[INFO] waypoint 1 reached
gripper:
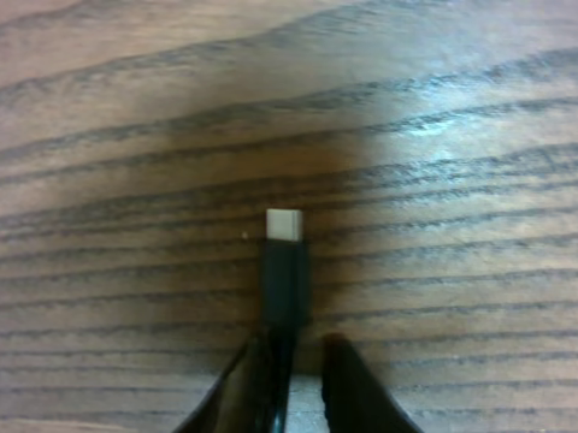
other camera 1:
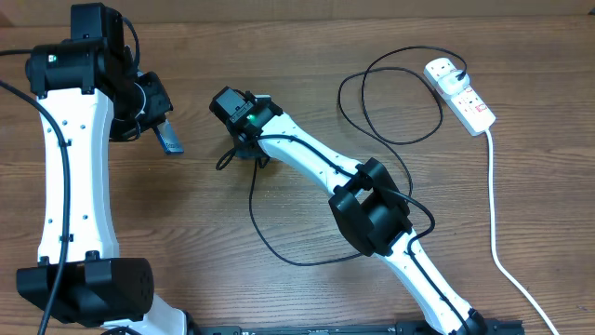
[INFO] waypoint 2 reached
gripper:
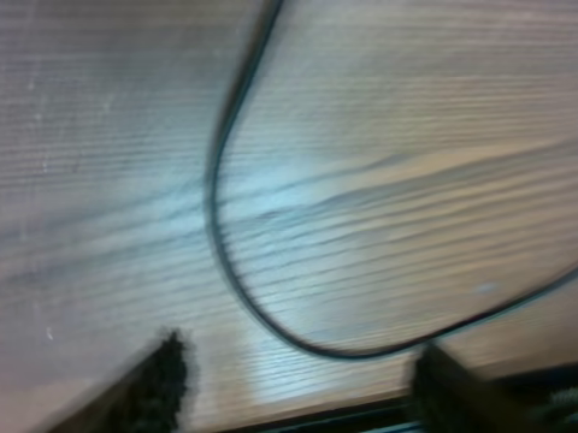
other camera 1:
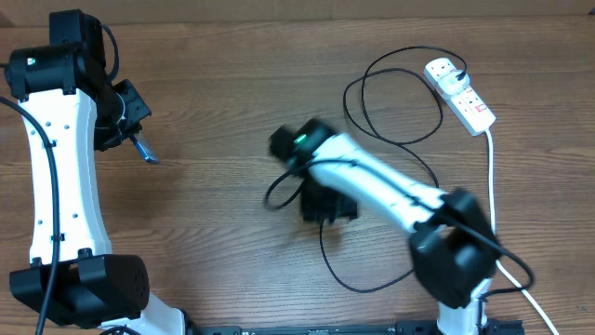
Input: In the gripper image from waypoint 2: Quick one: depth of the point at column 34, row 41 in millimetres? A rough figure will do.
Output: The camera sees the point at column 34, row 41 at a depth of 122mm.
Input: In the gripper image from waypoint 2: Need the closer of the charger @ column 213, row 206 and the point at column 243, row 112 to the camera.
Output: Between the charger @ column 213, row 206 and the point at column 243, row 112, the lens is nearest to the point at column 243, row 112.
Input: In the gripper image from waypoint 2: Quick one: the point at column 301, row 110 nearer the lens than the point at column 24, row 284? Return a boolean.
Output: true
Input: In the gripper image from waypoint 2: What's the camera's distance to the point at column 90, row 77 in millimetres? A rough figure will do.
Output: Along the camera's viewing axis, the point at column 90, row 77 is 130mm out.
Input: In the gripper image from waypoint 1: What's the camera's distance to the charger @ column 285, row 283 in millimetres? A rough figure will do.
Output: The charger @ column 285, row 283 appears at a camera distance of 94mm.
